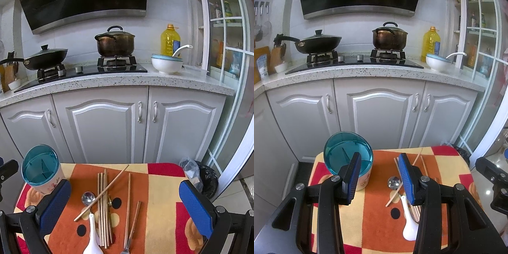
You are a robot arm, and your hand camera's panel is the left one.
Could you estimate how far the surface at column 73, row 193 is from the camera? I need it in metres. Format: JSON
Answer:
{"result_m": 0.340}
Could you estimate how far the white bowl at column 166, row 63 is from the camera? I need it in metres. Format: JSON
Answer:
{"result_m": 0.497}
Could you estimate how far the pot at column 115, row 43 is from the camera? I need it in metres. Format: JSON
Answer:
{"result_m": 0.600}
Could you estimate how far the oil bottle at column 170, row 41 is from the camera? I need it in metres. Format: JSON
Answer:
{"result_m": 0.744}
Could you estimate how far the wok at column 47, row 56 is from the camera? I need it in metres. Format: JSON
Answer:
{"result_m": 0.579}
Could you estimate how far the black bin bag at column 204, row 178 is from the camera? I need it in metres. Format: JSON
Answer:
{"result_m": 0.688}
